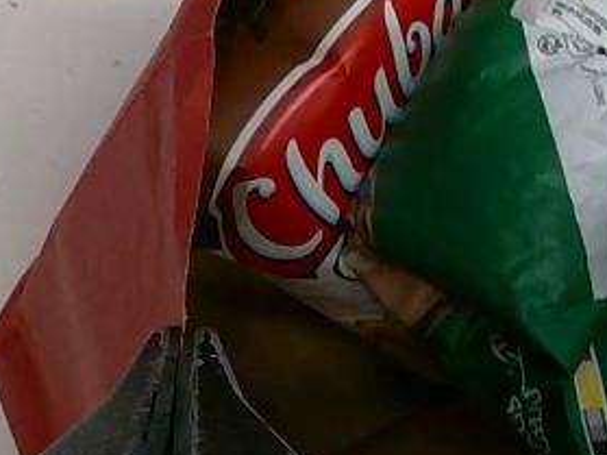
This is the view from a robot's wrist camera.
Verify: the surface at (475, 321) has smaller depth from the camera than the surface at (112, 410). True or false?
false
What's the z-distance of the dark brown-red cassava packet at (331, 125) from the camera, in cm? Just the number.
24.0
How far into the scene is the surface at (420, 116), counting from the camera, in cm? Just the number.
23.4
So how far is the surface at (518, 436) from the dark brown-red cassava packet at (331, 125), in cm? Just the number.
9.8
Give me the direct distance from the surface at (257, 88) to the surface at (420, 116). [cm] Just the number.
4.6
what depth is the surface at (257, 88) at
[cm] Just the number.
23.8
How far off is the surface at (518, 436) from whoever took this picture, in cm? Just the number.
23.1
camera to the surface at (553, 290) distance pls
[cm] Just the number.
20.9
